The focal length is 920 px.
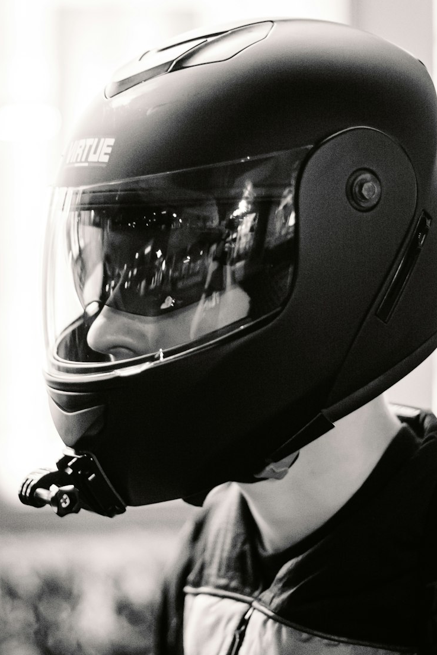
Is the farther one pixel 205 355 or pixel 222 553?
pixel 222 553

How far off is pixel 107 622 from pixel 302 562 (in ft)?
4.03

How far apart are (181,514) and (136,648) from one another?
2.40ft

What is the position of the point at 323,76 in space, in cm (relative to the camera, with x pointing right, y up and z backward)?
(8, 19, -70)

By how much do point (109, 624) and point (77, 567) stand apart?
0.52 feet

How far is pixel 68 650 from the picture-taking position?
175 centimetres

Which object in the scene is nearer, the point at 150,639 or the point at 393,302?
the point at 393,302

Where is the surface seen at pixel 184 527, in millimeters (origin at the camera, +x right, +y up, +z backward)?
(-33, -194, -889)

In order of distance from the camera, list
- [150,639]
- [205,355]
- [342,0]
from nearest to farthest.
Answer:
1. [205,355]
2. [150,639]
3. [342,0]

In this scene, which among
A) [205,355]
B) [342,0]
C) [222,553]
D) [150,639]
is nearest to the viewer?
[205,355]

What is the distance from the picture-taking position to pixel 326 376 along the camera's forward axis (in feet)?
2.28

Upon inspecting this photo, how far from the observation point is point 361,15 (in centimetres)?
260

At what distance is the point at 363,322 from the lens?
0.71 meters

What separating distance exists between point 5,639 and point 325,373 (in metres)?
1.31

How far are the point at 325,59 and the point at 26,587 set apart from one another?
1.47m

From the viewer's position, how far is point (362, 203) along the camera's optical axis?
698 mm

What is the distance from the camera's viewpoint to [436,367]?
2.68 meters

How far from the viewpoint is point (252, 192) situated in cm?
67

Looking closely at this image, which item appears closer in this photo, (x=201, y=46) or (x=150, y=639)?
(x=201, y=46)

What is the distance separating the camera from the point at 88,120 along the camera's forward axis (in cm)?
76

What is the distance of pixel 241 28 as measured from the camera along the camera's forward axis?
2.54 ft

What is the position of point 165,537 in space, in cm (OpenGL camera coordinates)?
(-13, -53, -231)

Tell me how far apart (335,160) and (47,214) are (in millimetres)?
253
